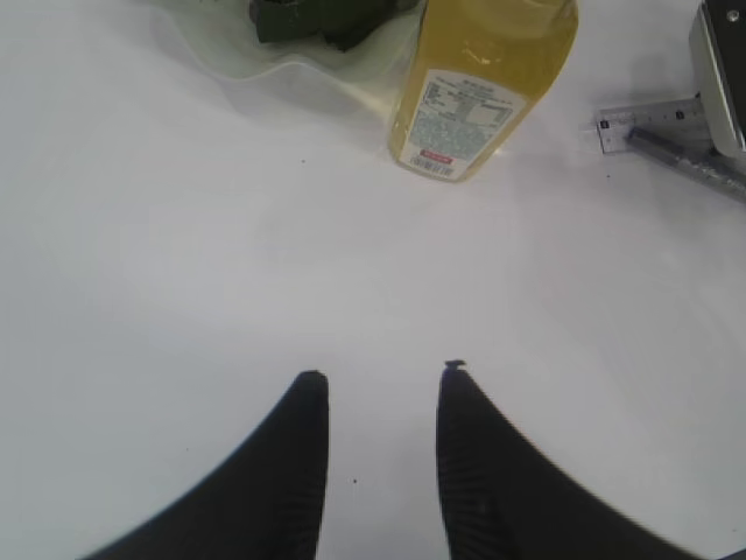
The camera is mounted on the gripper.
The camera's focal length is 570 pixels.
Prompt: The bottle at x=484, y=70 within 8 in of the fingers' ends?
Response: yes

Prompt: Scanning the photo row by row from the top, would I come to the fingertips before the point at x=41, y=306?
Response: no

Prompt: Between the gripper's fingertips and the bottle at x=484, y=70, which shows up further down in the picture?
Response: the gripper's fingertips

